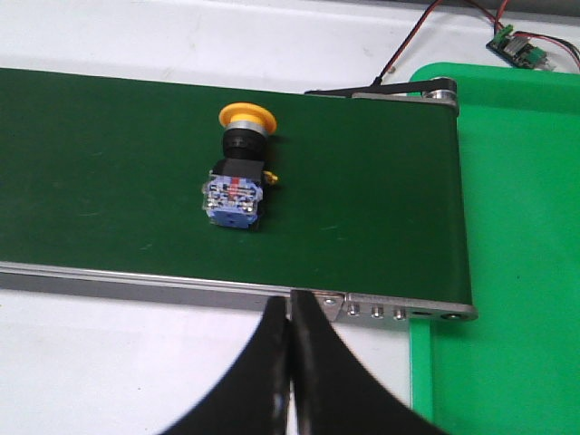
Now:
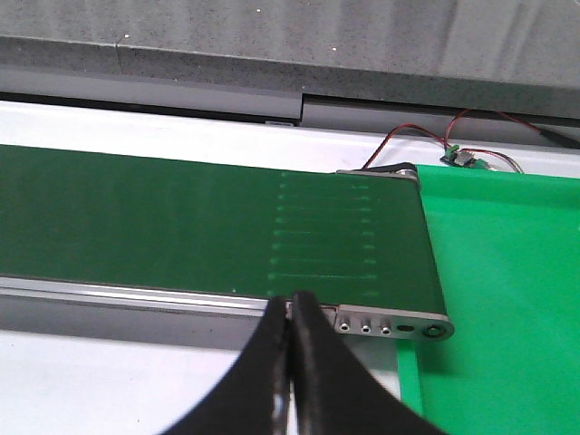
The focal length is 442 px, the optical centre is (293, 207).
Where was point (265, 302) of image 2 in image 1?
[264, 286]
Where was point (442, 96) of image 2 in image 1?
out of view
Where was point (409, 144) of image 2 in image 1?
[449, 21]
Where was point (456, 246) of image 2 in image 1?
[492, 177]
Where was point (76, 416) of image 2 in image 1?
[77, 384]
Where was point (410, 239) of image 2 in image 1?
[439, 198]
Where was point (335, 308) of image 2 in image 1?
[344, 295]
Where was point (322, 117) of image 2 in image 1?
out of view
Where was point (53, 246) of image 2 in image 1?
[13, 216]
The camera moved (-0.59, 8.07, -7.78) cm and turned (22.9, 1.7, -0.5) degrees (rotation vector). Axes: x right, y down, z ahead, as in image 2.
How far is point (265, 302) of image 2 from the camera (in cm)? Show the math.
In image 1: (264, 286)
Lens distortion: small
Without the rotation = (264, 286) rotated by (-22.9, -1.7, 0.5) degrees = (243, 495)
Shift in y = 495 − 302 = 193 px
Pixels from centre = 495 − 207 = 288 px
Depth = (focal length × move down − pixels from centre × move ahead) / shift = (442 × 8.07 − 288 × (-7.78)) / 193 = (3566.94 − (-2240.64)) / 193 = 5807.58 / 193 = 30.1 cm
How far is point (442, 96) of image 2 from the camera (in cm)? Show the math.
In image 1: out of view, so can't triangulate
Estimated depth ≈ 49.3 cm
